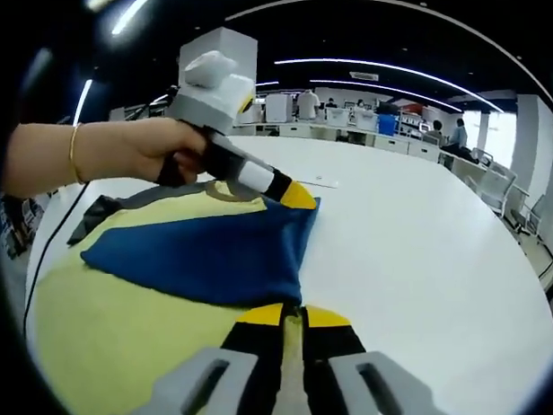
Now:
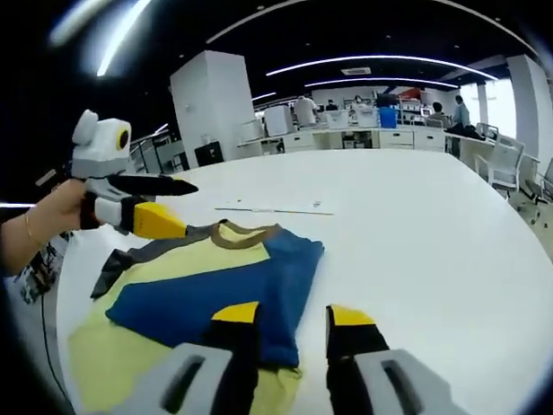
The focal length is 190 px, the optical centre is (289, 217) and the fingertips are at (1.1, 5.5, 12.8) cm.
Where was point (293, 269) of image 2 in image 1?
[293, 222]
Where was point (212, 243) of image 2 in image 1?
[207, 196]
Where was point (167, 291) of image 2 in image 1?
[152, 235]
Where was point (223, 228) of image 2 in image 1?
[219, 184]
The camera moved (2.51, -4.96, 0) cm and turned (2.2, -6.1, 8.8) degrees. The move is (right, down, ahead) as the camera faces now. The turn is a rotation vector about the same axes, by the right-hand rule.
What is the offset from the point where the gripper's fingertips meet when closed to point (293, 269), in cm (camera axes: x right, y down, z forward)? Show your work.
Match in image 1: (293, 222)
Lens distortion: small
With the camera's turn undone = (293, 222) rotated by (-2.2, 6.1, -8.8) degrees = (315, 227)
Disparity in y = 227 − 269 = -42 px
Pixels from centre = 227 − 217 = 10 px
Depth = (focal length × move down − pixels from centre × move ahead) / disparity = (190 × (-4.96) − 10 × 0) / (-42) = (-942.4 − 0) / (-42) = -942.4 / (-42) = 22.4 cm
Right of the camera ≈ 0.4 cm
Down from the camera ≈ 6.4 cm
From the fingertips = (right, down, depth) − fingertips = (0.4, 6.4, 22.4) − (1.1, 5.5, 12.8) = (-0.7, 0.9, 9.6) cm
Between the fingers? no
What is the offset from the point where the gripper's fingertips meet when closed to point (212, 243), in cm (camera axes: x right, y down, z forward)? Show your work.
Match in image 1: (207, 196)
Lens distortion: too large to triangulate
Estimated depth ≈ 30.5 cm
Right of the camera ≈ -13.4 cm
Down from the camera ≈ 4.6 cm
From the fingertips = (right, down, depth) − fingertips = (-13.4, 4.6, 30.5) − (1.1, 5.5, 12.8) = (-14.5, -0.9, 17.7) cm
Between the fingers? no
